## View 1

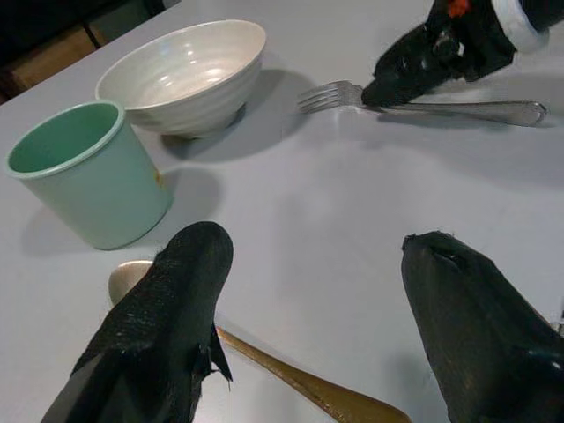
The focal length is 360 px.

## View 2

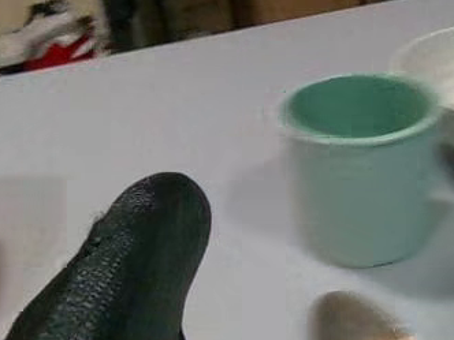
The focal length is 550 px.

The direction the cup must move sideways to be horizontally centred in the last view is left.
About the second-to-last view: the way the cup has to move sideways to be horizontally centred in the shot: right.
